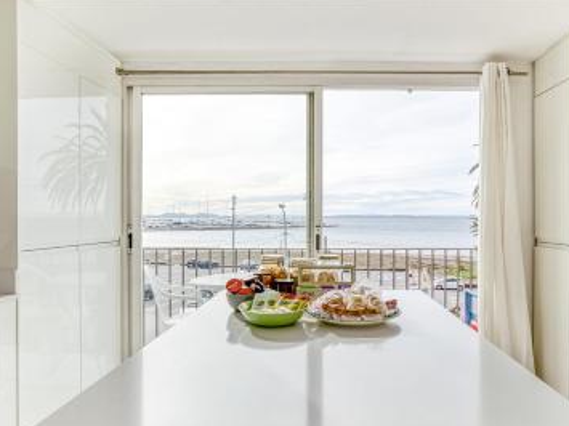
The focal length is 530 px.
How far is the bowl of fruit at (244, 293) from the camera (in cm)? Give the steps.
Opposite edges: (228, 302), (261, 280)
Actual size ≈ 13.6 cm
Size in pixels = √((261 - 228)² + (302 - 280)²) = 40 px
Distance = focal length · actual size / size in pixels = 530 · 13.6 / 40 = 180.2 cm
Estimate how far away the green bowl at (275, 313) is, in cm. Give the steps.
Opposite edges: (239, 310), (304, 312)
Actual size ≈ 18.6 cm
Size in pixels = √((304 - 239)² + (312 - 310)²) = 65 px
Distance = focal length · actual size / size in pixels = 530 · 18.6 / 65 = 151.7 cm
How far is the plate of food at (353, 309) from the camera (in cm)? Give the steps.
Opposite edges: (308, 309), (399, 309)
Actual size ≈ 26.8 cm
Size in pixels = 399 - 308 = 91 px
Distance = focal length · actual size / size in pixels = 530 · 26.8 / 91 = 156.1 cm
